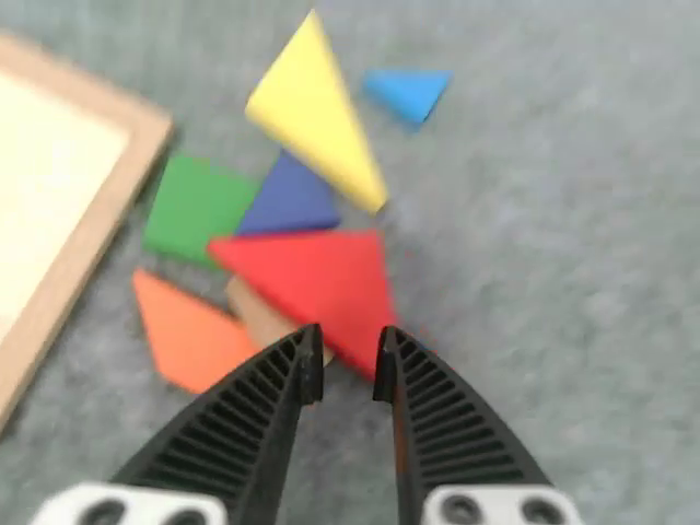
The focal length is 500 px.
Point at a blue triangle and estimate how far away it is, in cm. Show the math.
Location: (408, 91)
Endpoints: (407, 70), (407, 121)
Apparent span = 121 − 70 = 51 px
Actual span ≈ 2.5 cm
Distance from the camera = focal length × actual span / apparent span = 500 × 2.5 / 51 = 24.5 cm
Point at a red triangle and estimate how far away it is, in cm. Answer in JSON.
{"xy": [323, 280], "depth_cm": 18.8}
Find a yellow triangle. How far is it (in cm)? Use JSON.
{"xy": [318, 116], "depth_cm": 21.1}
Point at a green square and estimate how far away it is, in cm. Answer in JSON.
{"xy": [197, 208], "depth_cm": 18.5}
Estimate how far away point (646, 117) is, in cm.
30.6
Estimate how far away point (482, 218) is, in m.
0.24
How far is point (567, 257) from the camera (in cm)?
24.6
